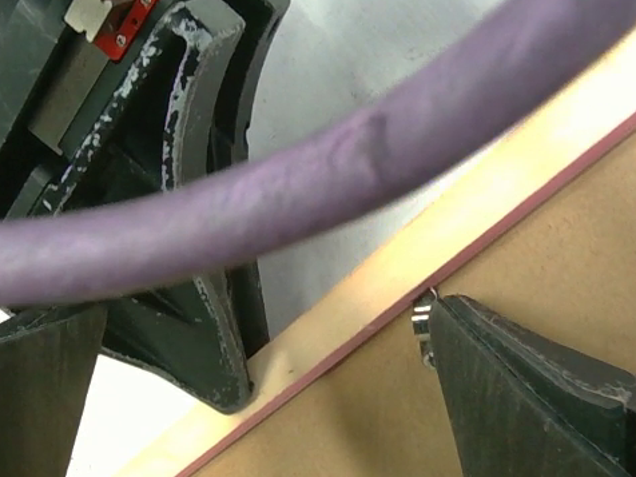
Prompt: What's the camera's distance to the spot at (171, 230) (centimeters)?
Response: ~4.1 centimeters

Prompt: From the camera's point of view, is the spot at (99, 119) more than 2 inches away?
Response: yes

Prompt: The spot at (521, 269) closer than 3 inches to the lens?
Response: no

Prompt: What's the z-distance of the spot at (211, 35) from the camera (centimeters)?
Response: ~10.7 centimeters

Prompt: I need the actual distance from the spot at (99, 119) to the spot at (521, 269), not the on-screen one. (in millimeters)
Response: ~109 millimeters

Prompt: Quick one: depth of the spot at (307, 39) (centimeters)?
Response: ~20.2 centimeters

